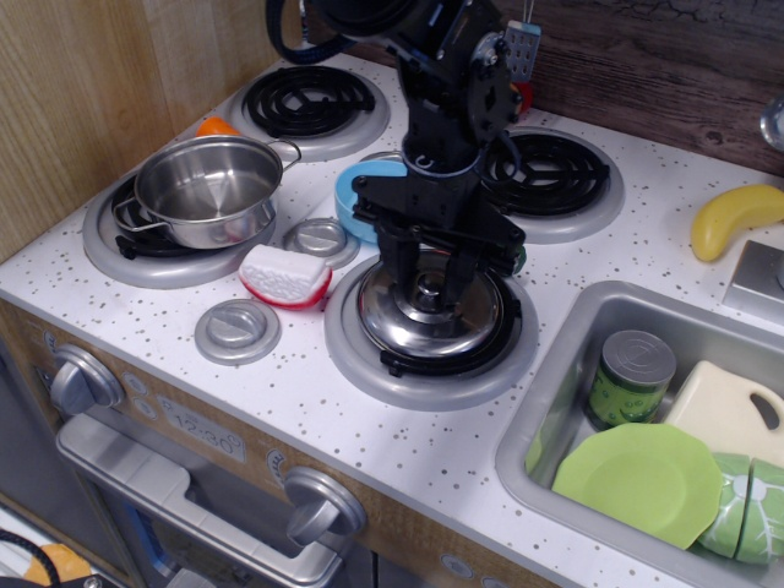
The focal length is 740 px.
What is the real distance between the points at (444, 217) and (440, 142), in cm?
5.2
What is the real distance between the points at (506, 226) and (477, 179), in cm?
3.3
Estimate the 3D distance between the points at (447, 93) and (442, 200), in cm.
6.0
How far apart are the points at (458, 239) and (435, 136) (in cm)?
8.1
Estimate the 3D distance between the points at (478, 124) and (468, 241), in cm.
9.4
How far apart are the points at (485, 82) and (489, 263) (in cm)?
12.4
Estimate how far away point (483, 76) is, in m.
0.319
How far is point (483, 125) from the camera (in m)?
0.348
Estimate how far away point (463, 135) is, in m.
0.356
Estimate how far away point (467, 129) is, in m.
0.355
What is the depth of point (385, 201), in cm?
41.6
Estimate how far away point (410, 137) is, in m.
0.371
